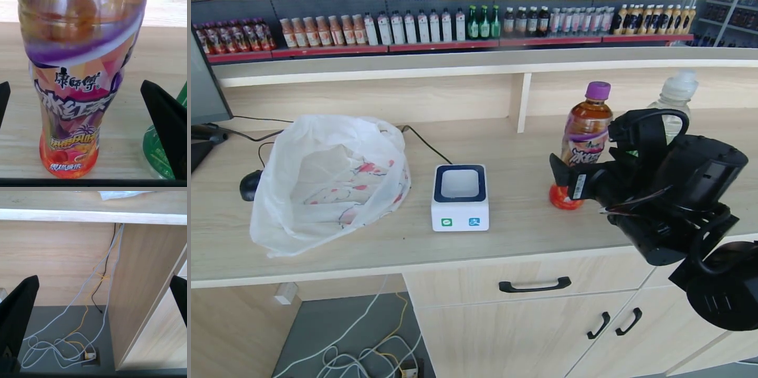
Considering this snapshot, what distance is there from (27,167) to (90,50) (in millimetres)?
174

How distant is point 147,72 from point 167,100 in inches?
10.42

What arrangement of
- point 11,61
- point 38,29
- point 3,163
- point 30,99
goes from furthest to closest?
point 11,61 > point 30,99 > point 3,163 > point 38,29

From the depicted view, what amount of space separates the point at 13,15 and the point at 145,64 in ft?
1.234

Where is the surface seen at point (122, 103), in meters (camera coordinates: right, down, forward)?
(0.044, 0.017, 0.287)

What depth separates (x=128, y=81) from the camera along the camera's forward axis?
1.081ft

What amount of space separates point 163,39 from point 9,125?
16.72 inches

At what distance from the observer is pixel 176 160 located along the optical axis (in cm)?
9.4

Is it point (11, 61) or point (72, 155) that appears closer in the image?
point (72, 155)

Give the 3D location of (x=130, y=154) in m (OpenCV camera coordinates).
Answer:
(0.045, 0.077, 0.226)

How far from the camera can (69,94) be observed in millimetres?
87

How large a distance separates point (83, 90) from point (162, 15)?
1.664 ft

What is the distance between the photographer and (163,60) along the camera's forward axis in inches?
15.79

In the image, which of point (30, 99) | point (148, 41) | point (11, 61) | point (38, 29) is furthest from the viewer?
point (148, 41)

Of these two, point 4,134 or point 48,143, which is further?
point 4,134

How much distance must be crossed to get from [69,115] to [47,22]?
0.055m

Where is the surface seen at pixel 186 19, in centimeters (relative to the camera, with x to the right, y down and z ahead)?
(25.2, -20.3, 52.4)

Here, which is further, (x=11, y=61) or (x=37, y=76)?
(x=11, y=61)

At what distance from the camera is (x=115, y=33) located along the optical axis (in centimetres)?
7.0

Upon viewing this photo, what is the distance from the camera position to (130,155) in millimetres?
224

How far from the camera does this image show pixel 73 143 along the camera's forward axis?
0.434 feet

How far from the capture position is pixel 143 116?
0.898 feet

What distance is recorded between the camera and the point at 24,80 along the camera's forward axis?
29.1 centimetres
